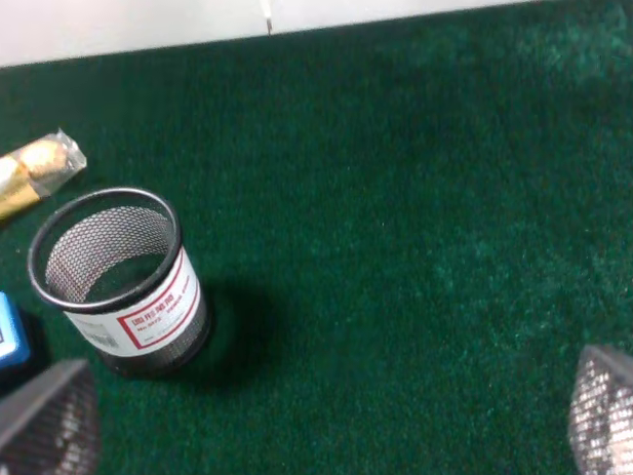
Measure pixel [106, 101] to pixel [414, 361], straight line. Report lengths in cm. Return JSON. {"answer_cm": 40.0}
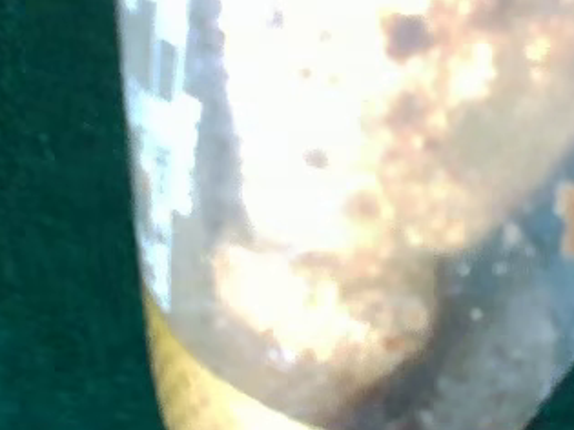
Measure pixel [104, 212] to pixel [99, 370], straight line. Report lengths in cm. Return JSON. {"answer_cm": 5.5}
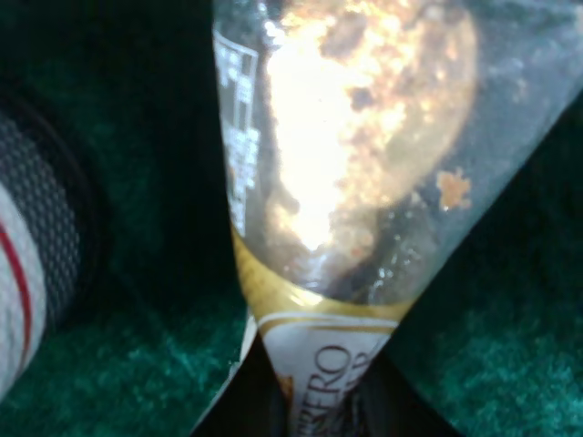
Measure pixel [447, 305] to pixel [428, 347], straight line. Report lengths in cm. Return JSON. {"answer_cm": 1.4}
